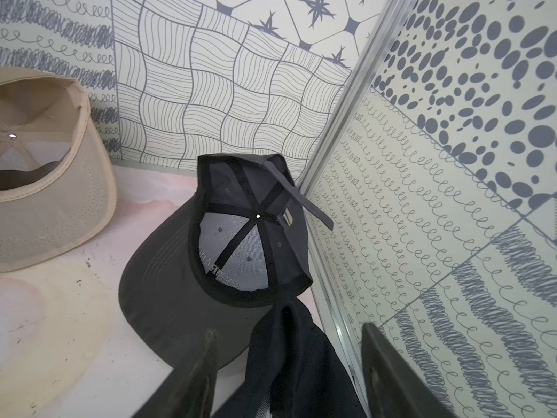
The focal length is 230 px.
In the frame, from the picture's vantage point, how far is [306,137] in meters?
0.52

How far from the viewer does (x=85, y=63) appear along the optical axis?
1.139 feet

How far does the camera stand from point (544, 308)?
0.20m

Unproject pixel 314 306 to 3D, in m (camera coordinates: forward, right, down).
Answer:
(0.380, 0.059, 0.147)

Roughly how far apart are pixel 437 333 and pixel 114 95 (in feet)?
1.87

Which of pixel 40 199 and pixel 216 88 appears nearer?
pixel 40 199

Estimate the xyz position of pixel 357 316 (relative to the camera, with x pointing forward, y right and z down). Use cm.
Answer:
(42.2, 14.3, 18.0)

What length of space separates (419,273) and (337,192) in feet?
0.76

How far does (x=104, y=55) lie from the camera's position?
0.35 m

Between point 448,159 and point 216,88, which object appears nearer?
point 448,159

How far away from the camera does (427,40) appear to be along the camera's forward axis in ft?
1.09

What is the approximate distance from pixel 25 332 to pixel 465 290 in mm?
467

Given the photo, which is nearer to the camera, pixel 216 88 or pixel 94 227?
pixel 94 227

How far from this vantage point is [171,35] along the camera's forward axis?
13.68 inches

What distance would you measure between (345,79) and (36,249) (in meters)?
0.53

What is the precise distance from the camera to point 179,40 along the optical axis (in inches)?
13.92

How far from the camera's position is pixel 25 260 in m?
0.28
